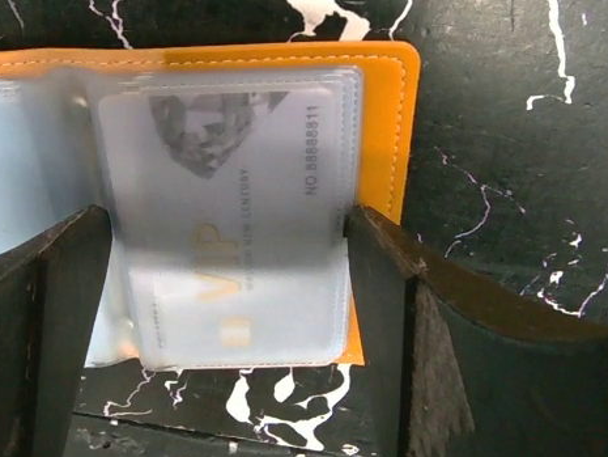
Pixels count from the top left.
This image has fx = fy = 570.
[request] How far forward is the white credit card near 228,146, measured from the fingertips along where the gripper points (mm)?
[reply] 6 millimetres
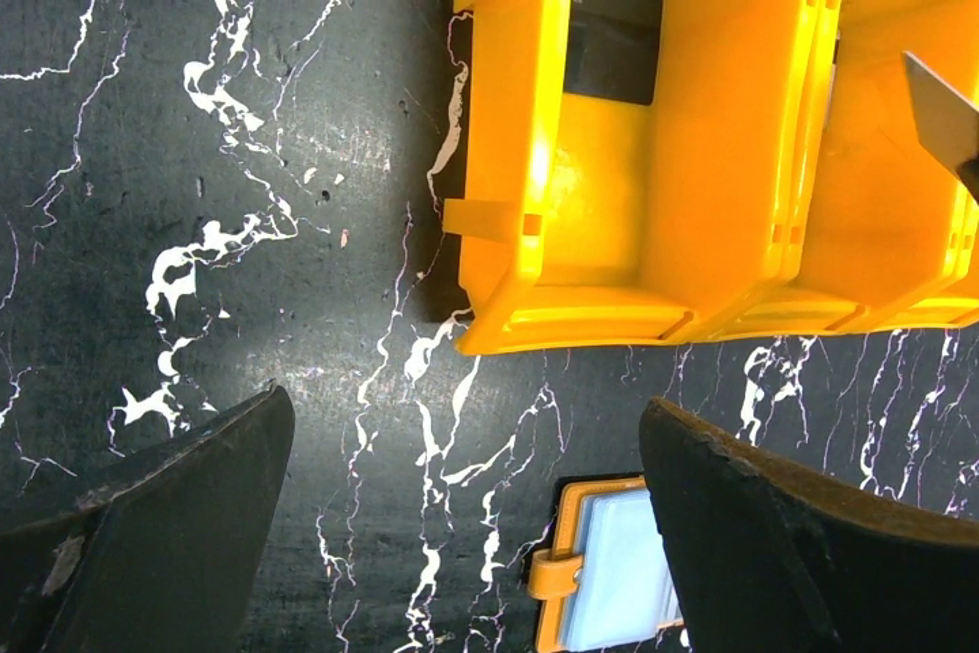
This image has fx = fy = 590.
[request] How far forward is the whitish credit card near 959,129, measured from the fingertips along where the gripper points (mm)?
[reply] 114 millimetres
